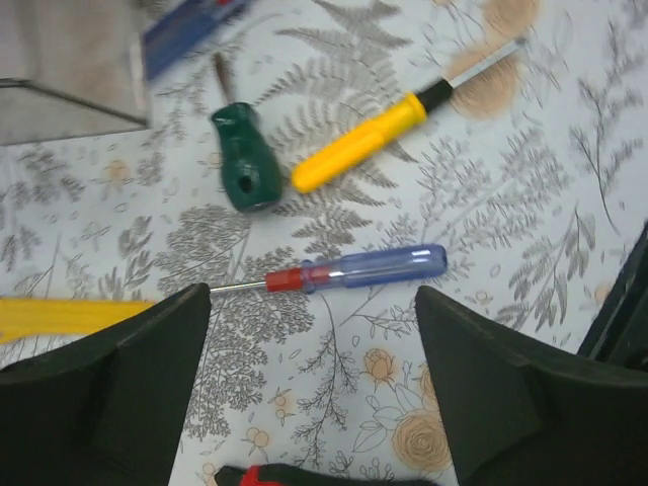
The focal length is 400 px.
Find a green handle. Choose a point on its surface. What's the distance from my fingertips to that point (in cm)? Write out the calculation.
Where the fingertips would meet: at (312, 294), depth: about 14.9 cm
Green handle: at (250, 172), depth: about 20.7 cm
Ahead = object depth - fingertip depth = 20.7 - 14.9 = 5.8 cm
Right of the fingertips: about -3.3 cm
Down from the fingertips: about -5.7 cm
Distance = sqrt(ahead^2 + right^2 + down^2) = sqrt(5.8^2 + (-3.3)^2 + (-5.7)^2) = 8.8 cm
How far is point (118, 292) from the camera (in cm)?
25.9
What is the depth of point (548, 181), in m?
0.22
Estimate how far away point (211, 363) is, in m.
0.26
